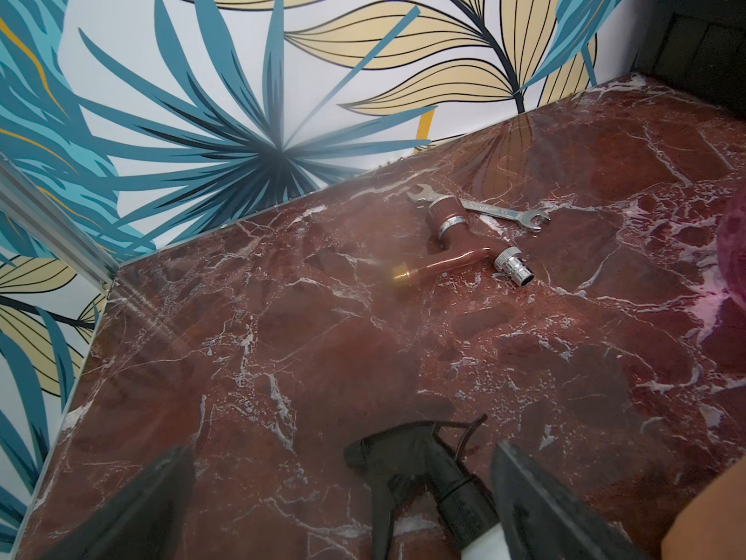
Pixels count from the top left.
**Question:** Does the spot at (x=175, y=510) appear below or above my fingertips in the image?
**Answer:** Below.

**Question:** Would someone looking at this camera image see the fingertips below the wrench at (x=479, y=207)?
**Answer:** Yes.

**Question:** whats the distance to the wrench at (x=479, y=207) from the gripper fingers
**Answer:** Roughly 12.2 in.

